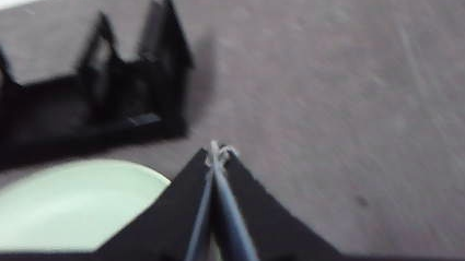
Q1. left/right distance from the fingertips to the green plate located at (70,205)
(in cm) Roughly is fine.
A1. left by 11 centimeters

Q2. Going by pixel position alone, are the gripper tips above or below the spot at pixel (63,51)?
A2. below

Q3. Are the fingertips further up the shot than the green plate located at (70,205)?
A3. yes

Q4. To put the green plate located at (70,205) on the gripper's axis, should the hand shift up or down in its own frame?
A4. down

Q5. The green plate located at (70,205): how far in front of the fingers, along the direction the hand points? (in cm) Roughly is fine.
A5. 18 centimeters

